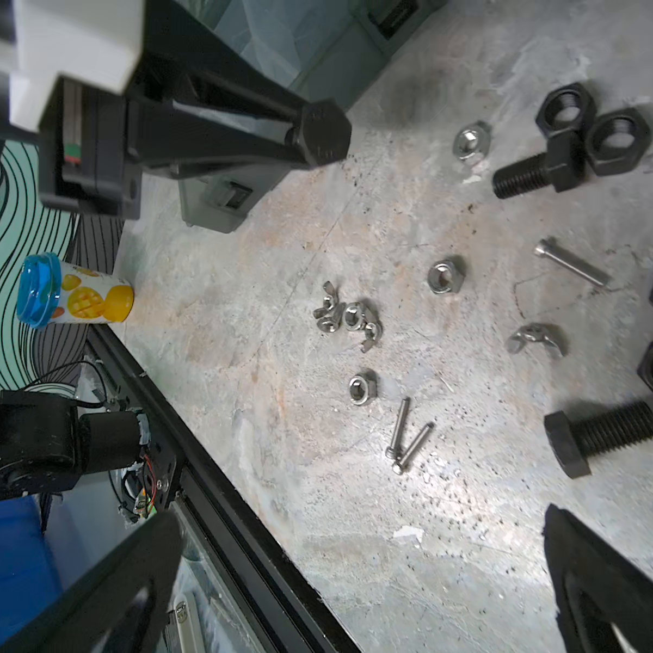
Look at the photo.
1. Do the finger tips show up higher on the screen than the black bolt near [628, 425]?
no
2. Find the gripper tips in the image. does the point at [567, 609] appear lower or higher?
lower
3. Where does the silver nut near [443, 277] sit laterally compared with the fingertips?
5.5 cm to the right
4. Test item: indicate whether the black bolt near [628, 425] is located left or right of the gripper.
right
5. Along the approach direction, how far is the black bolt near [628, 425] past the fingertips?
5.7 cm
